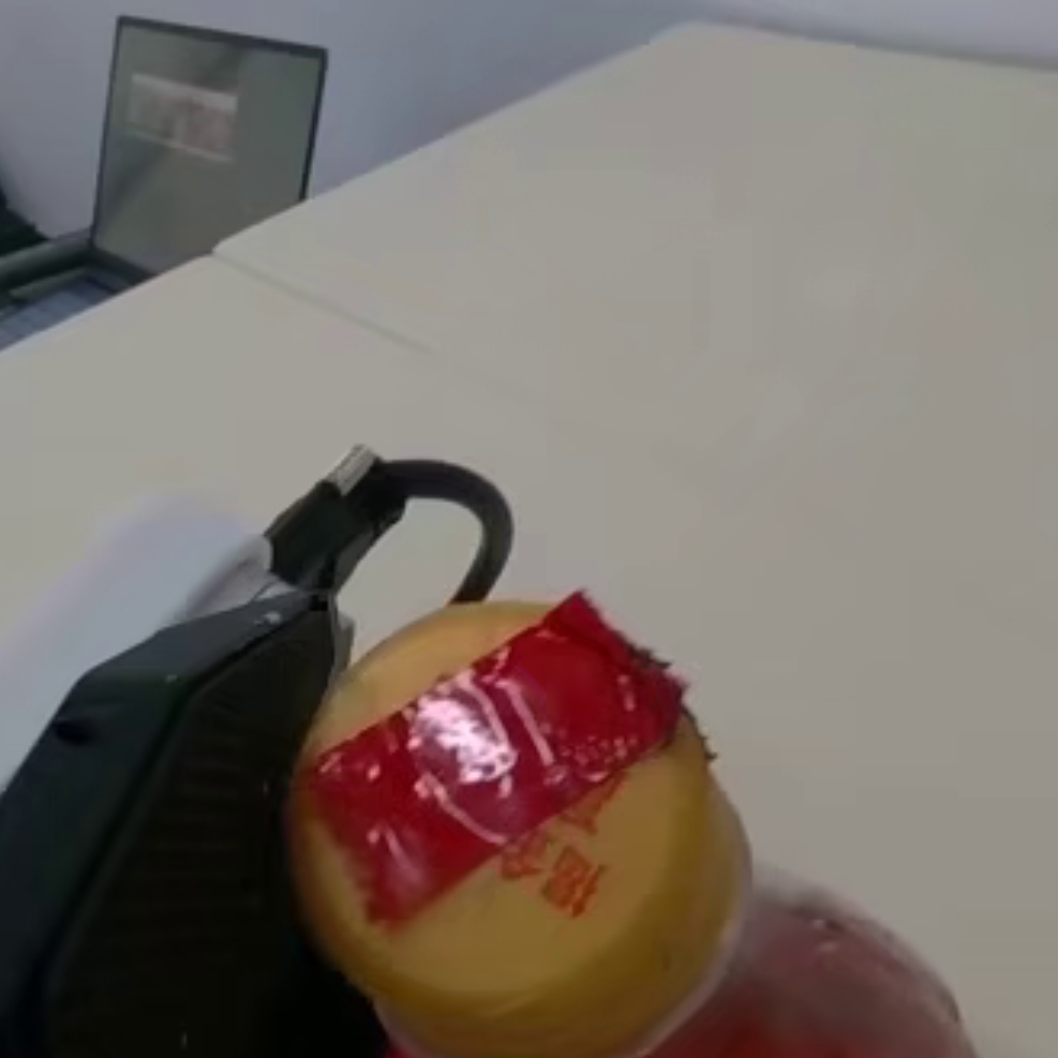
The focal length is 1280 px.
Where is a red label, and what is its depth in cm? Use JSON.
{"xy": [561, 709], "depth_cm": 8.4}
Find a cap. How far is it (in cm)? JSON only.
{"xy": [554, 959], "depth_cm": 8.0}
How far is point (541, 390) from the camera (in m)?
0.529
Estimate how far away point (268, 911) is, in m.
0.082
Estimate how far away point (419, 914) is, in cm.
8.2
